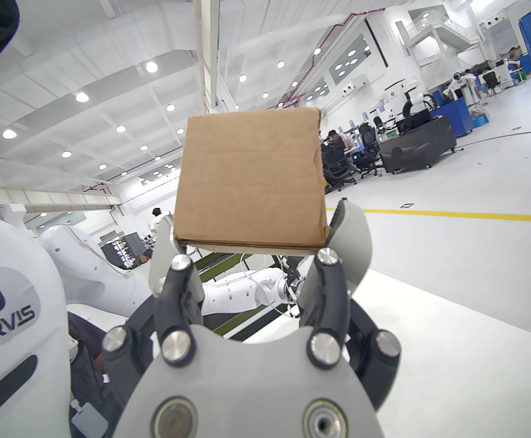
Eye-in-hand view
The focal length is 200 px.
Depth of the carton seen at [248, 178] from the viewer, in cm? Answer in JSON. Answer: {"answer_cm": 10.9}
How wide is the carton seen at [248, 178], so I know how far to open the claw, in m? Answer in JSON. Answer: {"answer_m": 0.079}
